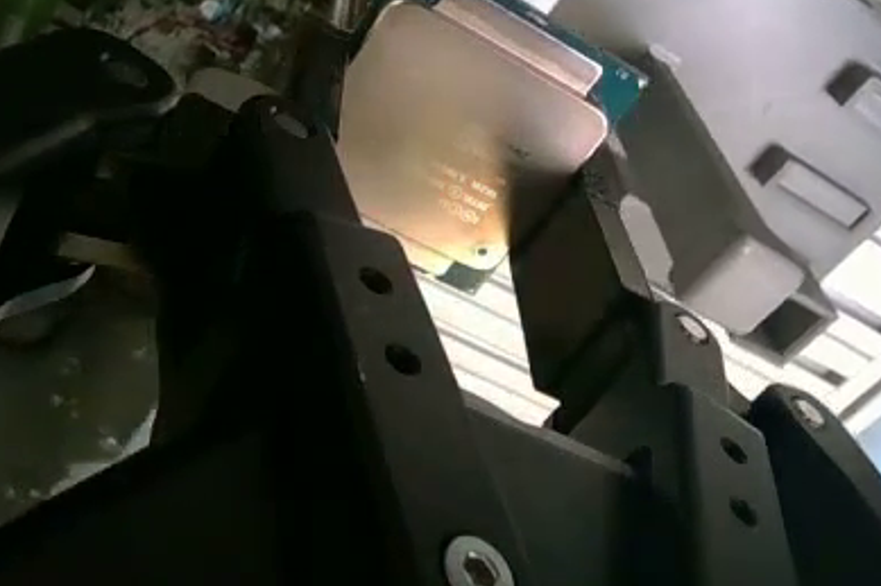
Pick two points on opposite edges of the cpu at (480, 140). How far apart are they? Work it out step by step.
Real size ≈ 4.0 cm
Opposite edges: (351, 61), (555, 187)
Size in pixels = √((555 − 351)² + (187 − 61)²) = 240 px
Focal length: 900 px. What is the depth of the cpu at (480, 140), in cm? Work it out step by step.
Depth = focal length × real size ÷ size in pixels = 900 × 4.0 ÷ 240 = 15.0 cm
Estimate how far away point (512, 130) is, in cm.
14.5
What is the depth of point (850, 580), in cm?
9.6
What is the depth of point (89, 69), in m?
0.103
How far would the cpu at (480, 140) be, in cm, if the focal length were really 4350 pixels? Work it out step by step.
Depth = focal length × real size ÷ size in pixels = 4350 × 4.0 ÷ 240 = 72.5 cm
